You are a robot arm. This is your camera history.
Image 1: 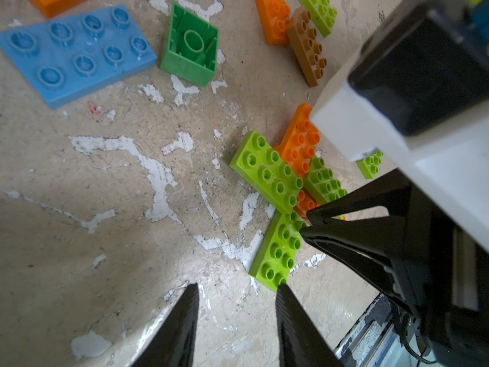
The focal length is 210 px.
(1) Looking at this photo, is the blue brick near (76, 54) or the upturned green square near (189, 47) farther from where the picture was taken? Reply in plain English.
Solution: It's the upturned green square.
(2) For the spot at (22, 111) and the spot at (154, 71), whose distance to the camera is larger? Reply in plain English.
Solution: That would be the spot at (154, 71).
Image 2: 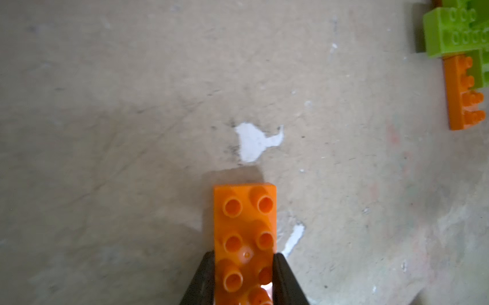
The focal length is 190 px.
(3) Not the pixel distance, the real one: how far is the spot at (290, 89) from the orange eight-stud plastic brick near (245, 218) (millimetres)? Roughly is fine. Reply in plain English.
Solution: About 75 millimetres.
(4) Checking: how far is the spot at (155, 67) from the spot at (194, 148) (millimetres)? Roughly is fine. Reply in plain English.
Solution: That's roughly 38 millimetres.
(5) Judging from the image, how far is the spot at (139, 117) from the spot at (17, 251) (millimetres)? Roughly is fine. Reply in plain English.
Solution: About 63 millimetres apart.
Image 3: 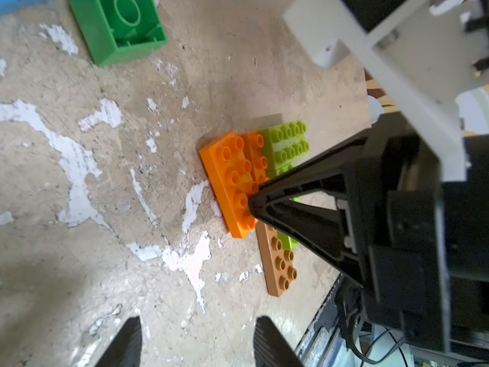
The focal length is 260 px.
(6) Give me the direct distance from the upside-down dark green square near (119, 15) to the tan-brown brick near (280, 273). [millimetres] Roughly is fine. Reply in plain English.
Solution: Straight line: 202 millimetres.
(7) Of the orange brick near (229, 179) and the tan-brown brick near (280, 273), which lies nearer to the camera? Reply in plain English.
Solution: The orange brick is nearer the lens.
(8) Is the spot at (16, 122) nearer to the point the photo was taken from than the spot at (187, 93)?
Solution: yes
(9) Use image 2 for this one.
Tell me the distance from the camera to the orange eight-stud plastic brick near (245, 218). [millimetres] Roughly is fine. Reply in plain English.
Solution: Close to 92 millimetres.
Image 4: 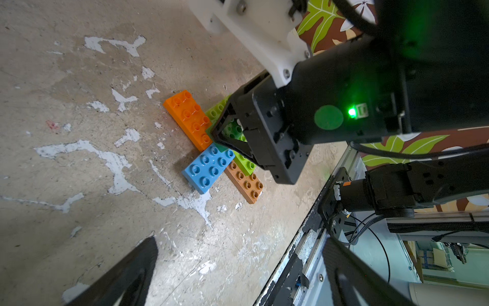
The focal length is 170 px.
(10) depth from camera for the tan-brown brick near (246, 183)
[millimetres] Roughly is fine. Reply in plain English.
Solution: It's roughly 231 millimetres from the lens.
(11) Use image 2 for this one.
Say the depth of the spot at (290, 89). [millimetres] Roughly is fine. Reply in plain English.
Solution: Its depth is about 117 millimetres.
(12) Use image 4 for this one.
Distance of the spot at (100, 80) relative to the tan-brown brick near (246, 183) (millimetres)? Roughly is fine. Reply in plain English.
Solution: Approximately 187 millimetres.
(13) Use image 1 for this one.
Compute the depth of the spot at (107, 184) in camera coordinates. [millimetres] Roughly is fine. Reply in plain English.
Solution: 114 millimetres or so.
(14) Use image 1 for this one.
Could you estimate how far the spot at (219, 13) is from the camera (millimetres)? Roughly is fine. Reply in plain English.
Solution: Roughly 167 millimetres.
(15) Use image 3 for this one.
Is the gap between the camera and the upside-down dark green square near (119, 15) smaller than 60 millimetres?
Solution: no
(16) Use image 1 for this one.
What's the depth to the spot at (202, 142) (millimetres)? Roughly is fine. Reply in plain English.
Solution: Roughly 149 millimetres.
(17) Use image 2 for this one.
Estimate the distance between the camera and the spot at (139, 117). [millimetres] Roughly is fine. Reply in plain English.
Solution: Estimated at 86 millimetres.
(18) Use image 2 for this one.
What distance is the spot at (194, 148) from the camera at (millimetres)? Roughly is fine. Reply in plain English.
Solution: Approximately 95 millimetres.
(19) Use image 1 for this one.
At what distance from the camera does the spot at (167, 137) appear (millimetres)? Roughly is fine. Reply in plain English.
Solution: The camera is 135 millimetres from the spot at (167, 137).
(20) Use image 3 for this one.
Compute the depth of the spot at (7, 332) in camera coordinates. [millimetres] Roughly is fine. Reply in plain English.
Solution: Roughly 83 millimetres from the viewpoint.
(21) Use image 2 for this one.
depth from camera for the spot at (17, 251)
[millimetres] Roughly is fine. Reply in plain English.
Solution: Approximately 71 millimetres.
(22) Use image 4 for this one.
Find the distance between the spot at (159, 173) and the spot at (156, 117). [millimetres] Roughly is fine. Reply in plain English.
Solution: ~58 millimetres
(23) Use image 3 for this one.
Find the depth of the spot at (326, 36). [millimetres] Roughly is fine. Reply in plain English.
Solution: I'd estimate 111 millimetres.
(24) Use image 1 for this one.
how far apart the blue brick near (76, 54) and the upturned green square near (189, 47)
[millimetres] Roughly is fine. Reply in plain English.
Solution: Somewhere around 60 millimetres.
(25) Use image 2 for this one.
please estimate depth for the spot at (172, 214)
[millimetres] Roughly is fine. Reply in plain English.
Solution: The camera is 91 millimetres from the spot at (172, 214).
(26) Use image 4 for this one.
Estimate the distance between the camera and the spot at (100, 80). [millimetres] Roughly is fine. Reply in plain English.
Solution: About 163 millimetres from the camera.
